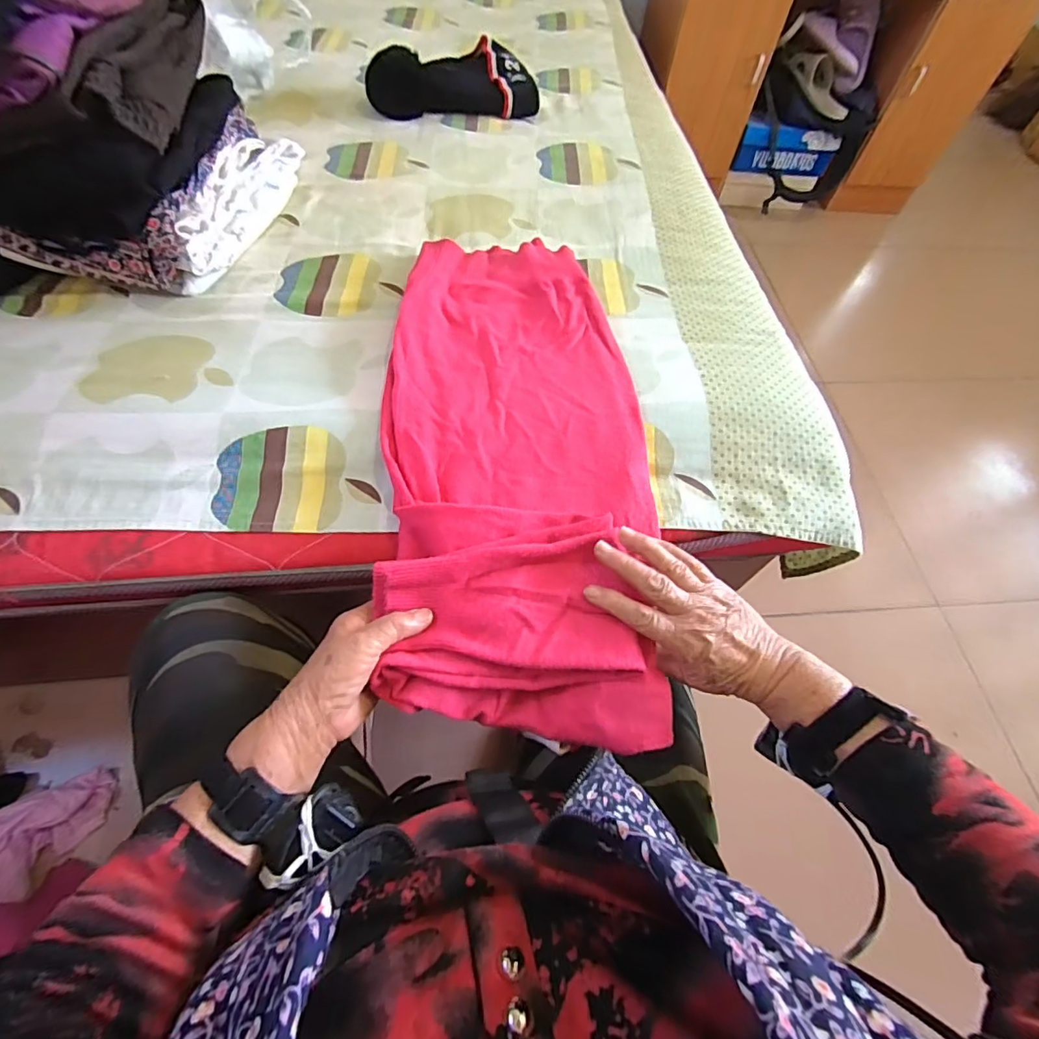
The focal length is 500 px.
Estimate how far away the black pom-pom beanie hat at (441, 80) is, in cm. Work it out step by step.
Edge pixels: (364, 80), (535, 80)
Actual size ≈ 28.9 cm
Size in pixels = 535 − 364 = 171 px
Depth = focal length × actual size ÷ size in pixels = 500 × 28.9 ÷ 171 = 84.5 cm
